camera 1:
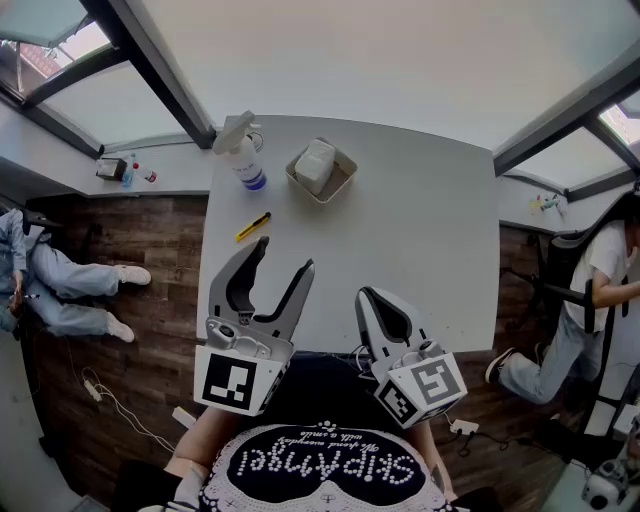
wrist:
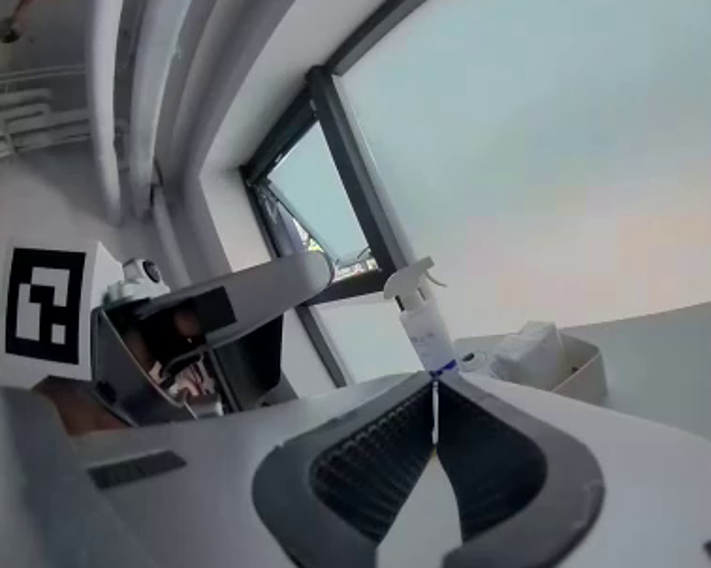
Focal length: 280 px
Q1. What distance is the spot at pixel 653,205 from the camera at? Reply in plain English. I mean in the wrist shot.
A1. Roughly 16.9 inches from the viewpoint.

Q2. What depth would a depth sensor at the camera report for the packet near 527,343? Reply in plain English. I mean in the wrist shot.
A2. Estimated at 12.9 inches.

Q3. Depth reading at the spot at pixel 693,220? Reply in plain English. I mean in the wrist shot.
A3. The camera is 14.3 inches from the spot at pixel 693,220.

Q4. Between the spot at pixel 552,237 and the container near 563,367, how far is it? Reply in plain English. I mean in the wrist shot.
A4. Somewhere around 19.6 inches.

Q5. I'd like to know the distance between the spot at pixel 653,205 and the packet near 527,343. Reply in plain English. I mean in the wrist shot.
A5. 22.3 inches or so.

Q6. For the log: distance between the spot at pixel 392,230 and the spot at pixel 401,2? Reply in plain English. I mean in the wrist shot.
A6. They're about 31.0 inches apart.

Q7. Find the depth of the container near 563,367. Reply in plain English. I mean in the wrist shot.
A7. About 13.3 inches.

